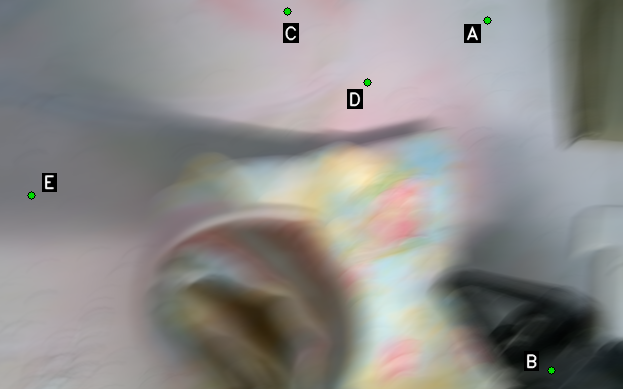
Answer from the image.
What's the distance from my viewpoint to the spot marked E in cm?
16.9

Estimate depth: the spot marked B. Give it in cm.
24.0

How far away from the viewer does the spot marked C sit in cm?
27.2

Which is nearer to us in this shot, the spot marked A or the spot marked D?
spot marked D

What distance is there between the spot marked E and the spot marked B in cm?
35.3

